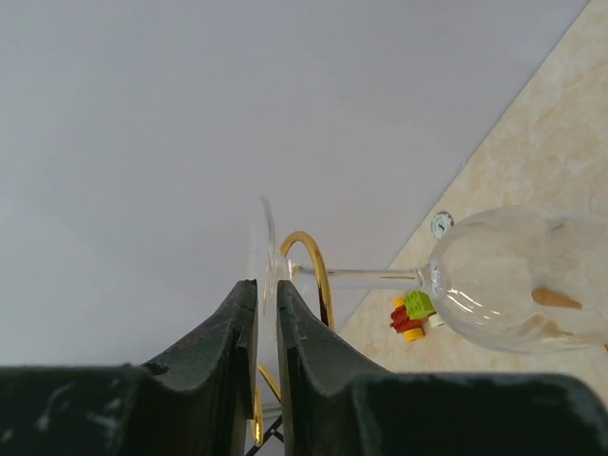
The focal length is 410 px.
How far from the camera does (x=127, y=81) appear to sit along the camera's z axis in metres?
0.334

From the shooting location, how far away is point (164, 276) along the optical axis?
1.820 ft

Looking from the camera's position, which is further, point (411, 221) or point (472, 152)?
point (411, 221)

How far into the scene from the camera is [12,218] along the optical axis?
0.411m

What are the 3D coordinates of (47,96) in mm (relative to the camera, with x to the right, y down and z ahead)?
(-213, -109, 325)

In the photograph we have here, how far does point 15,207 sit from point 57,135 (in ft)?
0.357

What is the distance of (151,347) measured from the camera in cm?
69.8

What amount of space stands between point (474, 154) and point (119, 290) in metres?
0.497

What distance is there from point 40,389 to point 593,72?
48.1 cm

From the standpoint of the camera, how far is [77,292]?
53.2 centimetres

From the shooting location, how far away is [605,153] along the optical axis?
379mm

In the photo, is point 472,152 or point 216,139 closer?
point 216,139

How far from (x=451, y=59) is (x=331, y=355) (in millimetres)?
397

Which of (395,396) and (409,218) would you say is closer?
(395,396)

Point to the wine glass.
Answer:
(552, 280)

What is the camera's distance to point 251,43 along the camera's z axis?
33.9cm

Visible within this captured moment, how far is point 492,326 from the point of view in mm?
182

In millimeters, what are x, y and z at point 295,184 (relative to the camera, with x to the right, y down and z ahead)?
(-11, -50, 483)
